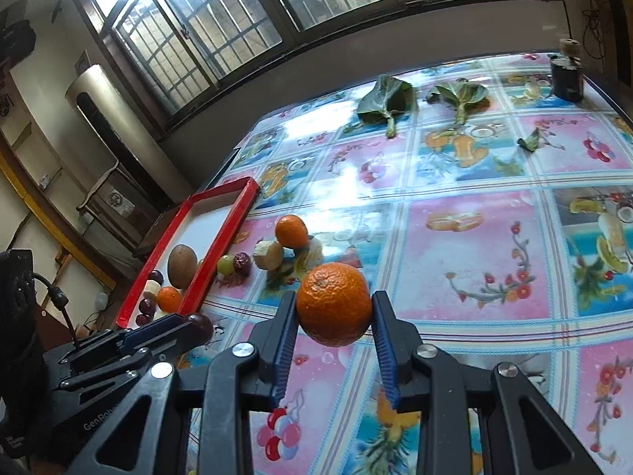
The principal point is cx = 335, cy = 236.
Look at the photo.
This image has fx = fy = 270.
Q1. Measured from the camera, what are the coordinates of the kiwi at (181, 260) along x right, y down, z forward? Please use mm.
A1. -201, 38, 322

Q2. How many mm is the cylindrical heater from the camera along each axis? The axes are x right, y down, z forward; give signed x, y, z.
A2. -1192, -295, 1686

